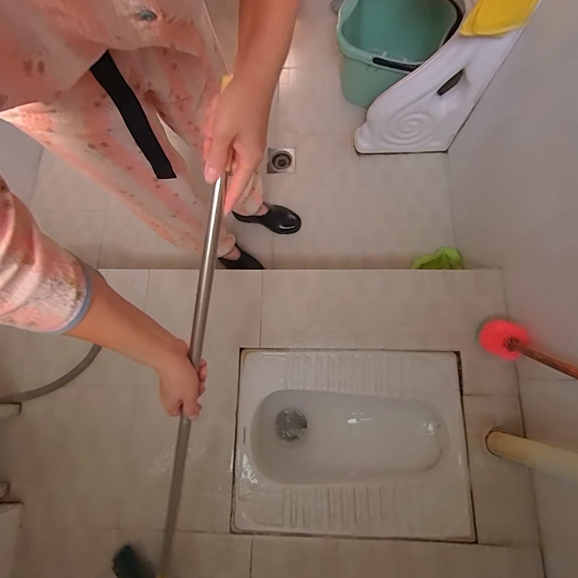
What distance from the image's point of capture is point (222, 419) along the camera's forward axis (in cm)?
78.4

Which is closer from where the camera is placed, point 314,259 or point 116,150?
point 116,150

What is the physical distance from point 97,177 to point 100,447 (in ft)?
1.991

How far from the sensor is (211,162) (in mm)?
367

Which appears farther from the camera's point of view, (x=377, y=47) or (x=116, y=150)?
(x=377, y=47)

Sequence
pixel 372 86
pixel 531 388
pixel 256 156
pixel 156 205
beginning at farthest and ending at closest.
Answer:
1. pixel 372 86
2. pixel 531 388
3. pixel 156 205
4. pixel 256 156

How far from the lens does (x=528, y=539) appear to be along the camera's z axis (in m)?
0.703

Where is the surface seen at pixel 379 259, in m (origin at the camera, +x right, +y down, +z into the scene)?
(0.298, -0.098, 1.111)

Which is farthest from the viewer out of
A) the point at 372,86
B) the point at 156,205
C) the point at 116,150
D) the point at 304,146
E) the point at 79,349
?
the point at 304,146

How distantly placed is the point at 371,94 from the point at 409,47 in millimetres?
303

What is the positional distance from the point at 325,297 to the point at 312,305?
1.53 inches

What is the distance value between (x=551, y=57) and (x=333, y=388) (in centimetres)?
89.4

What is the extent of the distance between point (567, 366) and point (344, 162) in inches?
36.25

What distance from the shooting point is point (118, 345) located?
397mm

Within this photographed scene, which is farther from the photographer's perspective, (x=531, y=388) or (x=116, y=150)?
(x=531, y=388)

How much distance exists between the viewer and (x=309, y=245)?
1.138 meters

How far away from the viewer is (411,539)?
0.726 metres

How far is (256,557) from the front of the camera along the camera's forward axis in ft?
2.387

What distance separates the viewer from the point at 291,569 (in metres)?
0.714

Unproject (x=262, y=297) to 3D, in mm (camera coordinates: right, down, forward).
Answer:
(-68, 21, 859)

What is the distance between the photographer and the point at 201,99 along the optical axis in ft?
1.937

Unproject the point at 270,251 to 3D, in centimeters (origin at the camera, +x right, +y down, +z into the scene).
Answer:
(-6.0, -12.3, 111.4)

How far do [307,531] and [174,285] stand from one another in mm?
655
